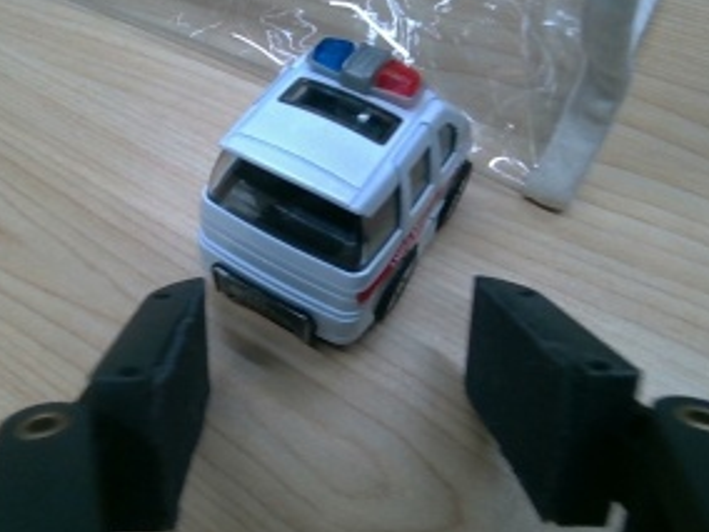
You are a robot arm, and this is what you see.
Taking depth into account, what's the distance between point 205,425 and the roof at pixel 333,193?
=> 2.0 in
